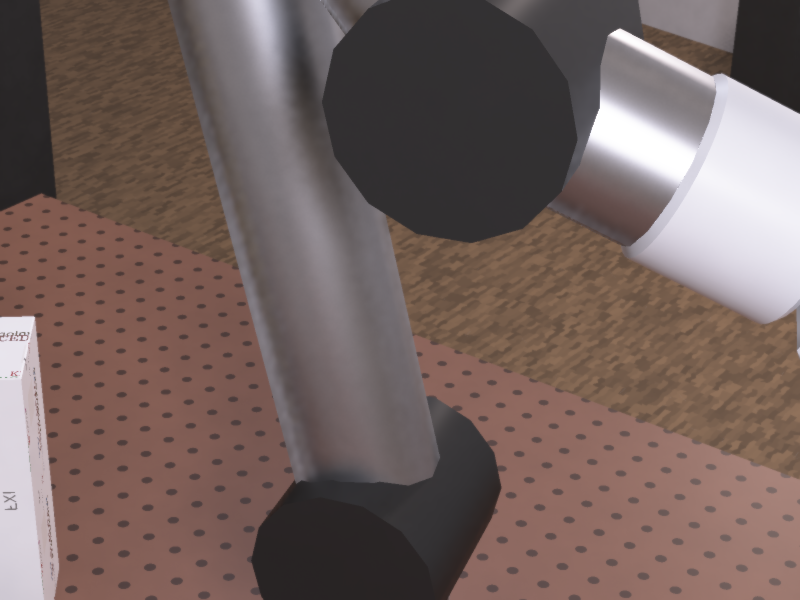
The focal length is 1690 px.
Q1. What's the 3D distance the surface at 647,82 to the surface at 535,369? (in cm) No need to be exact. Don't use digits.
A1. one hundred eighty-nine centimetres

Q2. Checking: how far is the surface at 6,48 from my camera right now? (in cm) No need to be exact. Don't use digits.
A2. two hundred fifty-seven centimetres

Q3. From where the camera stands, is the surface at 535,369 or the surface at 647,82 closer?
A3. the surface at 647,82

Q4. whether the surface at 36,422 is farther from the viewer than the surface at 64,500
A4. no

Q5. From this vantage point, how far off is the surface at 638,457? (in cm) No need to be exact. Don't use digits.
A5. one hundred eleven centimetres

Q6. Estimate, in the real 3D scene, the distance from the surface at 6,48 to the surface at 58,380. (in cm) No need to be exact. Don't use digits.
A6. one hundred fifty-one centimetres

